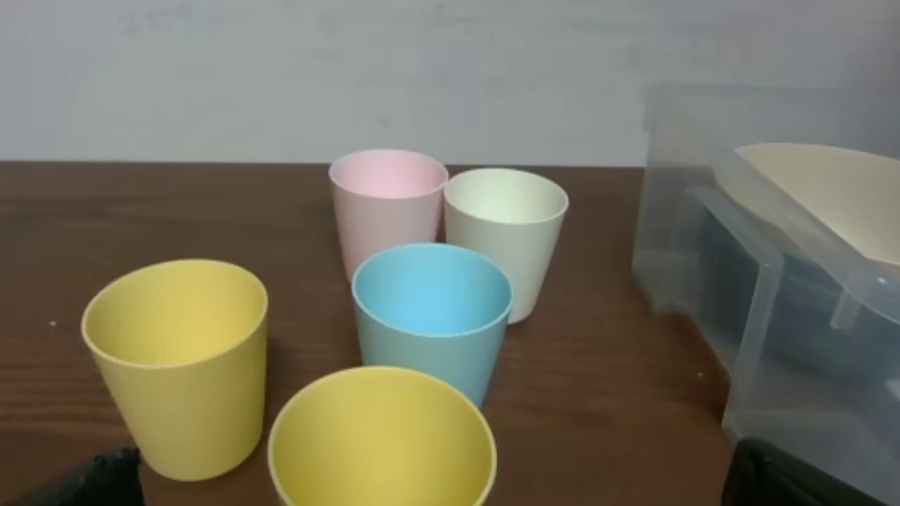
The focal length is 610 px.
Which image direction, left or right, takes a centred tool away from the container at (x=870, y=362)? left
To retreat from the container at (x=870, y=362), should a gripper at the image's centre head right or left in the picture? left
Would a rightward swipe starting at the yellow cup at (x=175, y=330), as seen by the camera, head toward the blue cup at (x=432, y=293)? yes
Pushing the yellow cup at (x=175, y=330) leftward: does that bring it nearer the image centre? no
